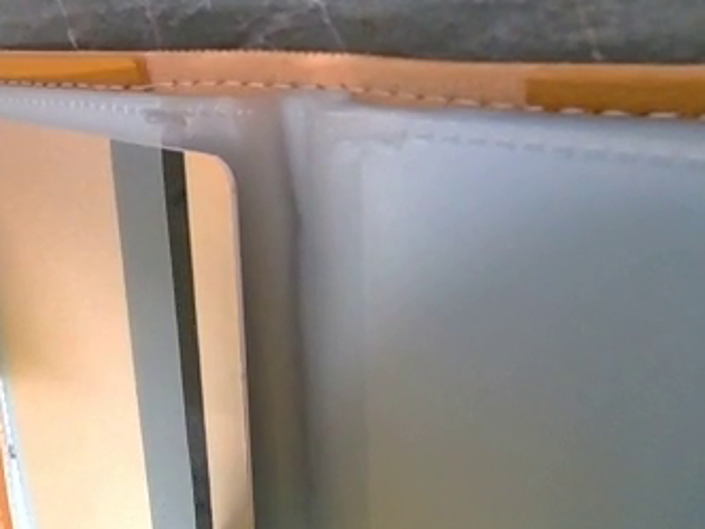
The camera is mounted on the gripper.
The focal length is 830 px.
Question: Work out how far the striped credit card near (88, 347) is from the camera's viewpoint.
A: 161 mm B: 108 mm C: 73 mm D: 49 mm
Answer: B

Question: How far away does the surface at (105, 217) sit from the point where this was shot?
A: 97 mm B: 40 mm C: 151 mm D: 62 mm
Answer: A

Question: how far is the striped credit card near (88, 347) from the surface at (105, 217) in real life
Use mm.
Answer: 21 mm

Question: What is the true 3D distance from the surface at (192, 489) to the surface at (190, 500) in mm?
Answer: 2 mm

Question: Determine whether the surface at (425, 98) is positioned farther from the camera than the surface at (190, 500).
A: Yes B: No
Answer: B

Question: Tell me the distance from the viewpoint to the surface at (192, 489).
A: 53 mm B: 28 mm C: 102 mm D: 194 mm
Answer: C

